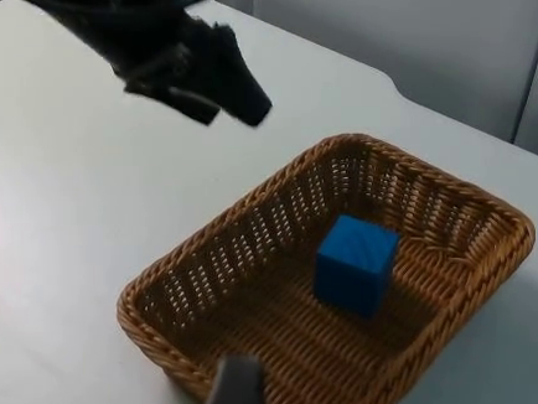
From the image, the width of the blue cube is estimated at 0.057 metres.
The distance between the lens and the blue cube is 0.570 metres.
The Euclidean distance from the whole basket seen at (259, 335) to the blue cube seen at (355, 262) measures 0.094 metres.
